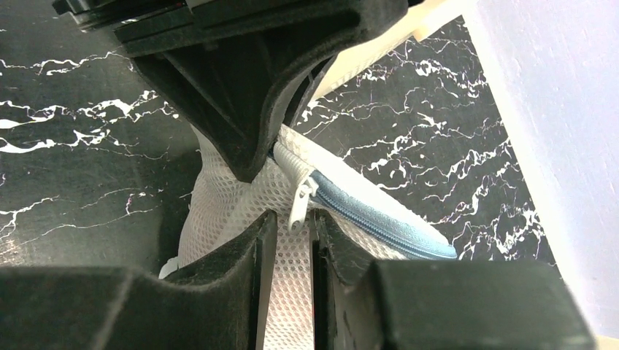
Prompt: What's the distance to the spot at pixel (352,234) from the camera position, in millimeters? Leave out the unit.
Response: 128

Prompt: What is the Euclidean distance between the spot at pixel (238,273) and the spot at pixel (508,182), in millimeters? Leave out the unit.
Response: 576

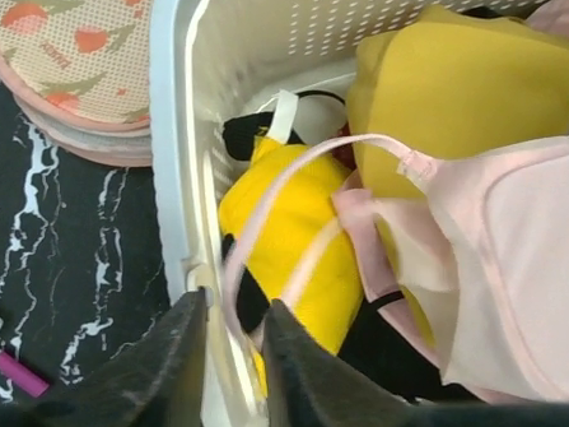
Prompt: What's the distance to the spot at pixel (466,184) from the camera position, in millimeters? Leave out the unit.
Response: 194

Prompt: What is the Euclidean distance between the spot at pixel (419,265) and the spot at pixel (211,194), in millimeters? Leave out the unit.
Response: 95

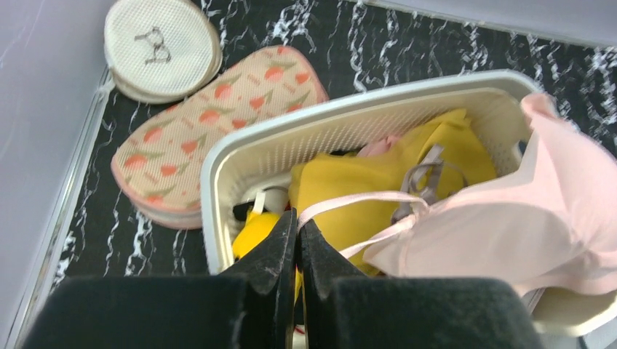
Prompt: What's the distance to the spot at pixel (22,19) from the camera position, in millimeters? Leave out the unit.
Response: 361

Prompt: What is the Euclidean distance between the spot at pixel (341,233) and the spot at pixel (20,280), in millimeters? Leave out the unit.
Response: 437

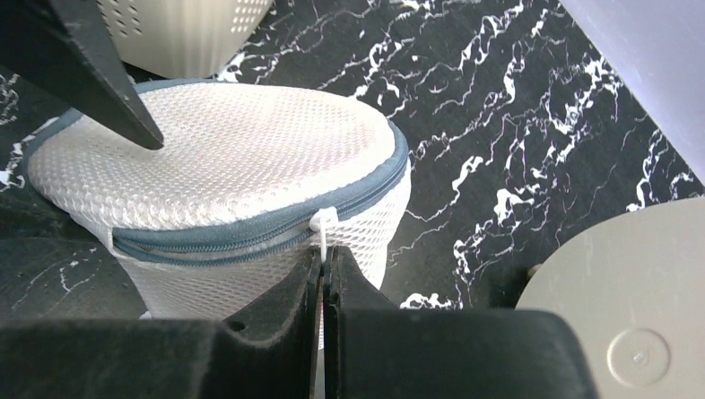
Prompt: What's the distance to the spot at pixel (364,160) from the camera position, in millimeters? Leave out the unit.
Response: 151

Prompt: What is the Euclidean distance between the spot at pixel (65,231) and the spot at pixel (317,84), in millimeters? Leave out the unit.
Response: 254

